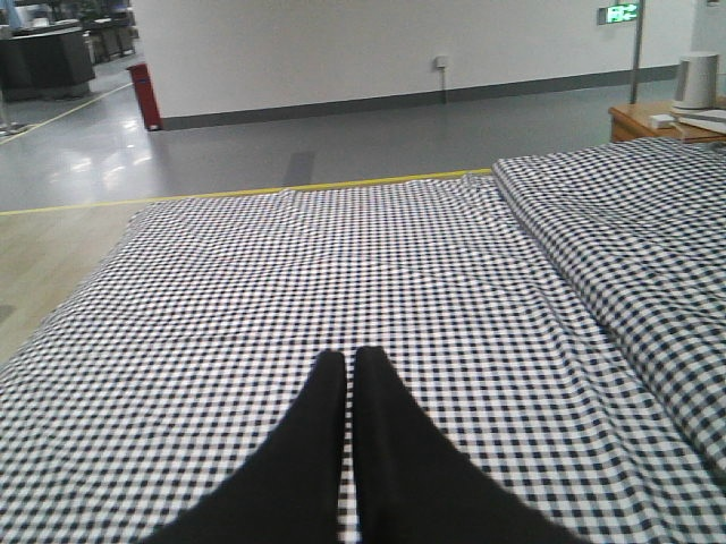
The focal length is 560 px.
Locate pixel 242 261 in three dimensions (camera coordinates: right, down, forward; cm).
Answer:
(-23.5, 2.9, 122.9)

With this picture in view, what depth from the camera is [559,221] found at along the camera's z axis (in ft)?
3.585

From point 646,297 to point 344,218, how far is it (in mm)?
737

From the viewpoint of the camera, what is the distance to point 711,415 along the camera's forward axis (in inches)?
24.41

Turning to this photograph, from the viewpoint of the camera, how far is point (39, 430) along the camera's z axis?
800 mm

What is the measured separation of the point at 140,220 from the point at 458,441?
1.132m

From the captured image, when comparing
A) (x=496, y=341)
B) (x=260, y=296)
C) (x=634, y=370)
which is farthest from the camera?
(x=260, y=296)

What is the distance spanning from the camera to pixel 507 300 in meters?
0.966

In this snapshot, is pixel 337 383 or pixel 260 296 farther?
pixel 260 296

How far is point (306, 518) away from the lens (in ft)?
0.204

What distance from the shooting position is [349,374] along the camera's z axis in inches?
4.05

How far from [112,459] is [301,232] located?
701 mm

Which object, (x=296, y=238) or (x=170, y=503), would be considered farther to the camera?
(x=296, y=238)

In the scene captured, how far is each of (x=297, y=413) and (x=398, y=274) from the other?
1008mm

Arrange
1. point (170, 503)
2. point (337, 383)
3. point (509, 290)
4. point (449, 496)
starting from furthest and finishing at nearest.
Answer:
1. point (509, 290)
2. point (170, 503)
3. point (337, 383)
4. point (449, 496)

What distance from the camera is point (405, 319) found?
951 mm

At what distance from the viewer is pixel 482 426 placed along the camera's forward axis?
71.2cm

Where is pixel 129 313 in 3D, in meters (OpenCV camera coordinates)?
(-0.419, 0.125, 1.079)

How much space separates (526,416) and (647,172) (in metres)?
0.762

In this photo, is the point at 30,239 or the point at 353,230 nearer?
the point at 353,230

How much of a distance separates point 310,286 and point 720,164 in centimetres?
91.1

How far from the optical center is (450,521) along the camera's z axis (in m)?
0.061

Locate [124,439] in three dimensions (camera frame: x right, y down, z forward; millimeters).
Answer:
(-303, 258, 763)
